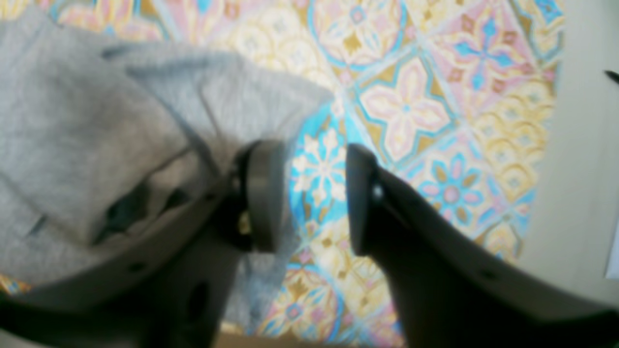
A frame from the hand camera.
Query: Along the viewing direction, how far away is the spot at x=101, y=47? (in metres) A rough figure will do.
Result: About 0.19 metres from the camera.
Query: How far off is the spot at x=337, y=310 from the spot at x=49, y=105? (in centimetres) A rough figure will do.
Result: Around 28 centimetres.
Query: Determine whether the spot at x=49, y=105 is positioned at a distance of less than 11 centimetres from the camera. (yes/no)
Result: No.
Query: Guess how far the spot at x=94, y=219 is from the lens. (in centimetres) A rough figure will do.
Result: 19 centimetres.
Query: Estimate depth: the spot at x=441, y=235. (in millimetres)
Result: 67 millimetres or so.
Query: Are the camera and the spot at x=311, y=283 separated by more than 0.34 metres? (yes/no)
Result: No.
